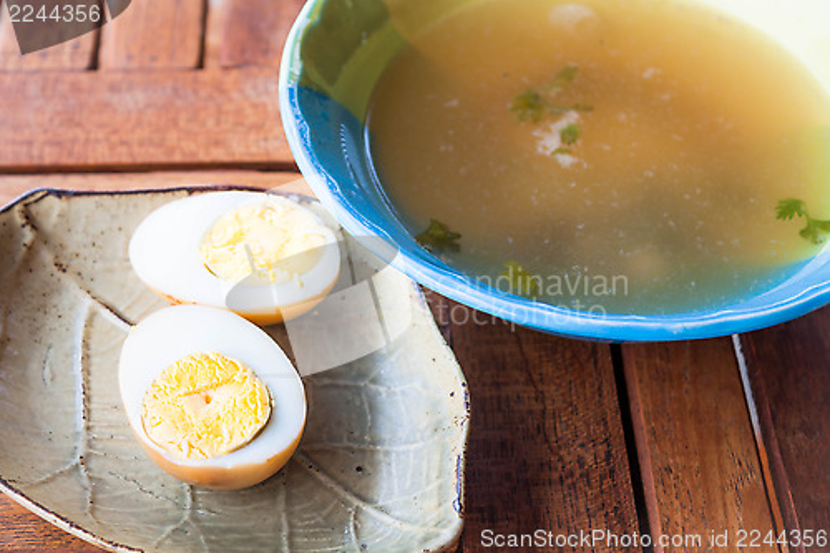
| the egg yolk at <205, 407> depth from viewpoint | 26 centimeters. |
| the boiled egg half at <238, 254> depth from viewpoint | 29 centimeters. |
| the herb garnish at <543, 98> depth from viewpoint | 32 centimeters. |
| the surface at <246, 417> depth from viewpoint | 26 centimeters. |
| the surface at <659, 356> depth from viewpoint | 30 centimeters. |
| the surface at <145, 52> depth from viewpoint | 34 centimeters. |
